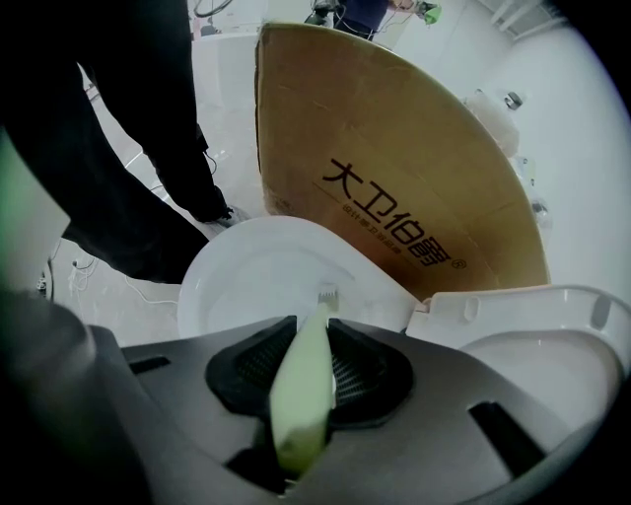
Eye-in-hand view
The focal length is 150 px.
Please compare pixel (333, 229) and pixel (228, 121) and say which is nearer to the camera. pixel (333, 229)
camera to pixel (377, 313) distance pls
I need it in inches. approx. 10.8 inches
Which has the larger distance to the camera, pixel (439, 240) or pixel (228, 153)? pixel (228, 153)
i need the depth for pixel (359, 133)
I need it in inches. approx. 8.0 inches
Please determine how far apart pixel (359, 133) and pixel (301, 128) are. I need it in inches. approx. 4.7 inches
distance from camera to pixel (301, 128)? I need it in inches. approx. 9.7 inches
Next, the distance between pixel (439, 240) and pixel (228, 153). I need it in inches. approx. 40.8 inches
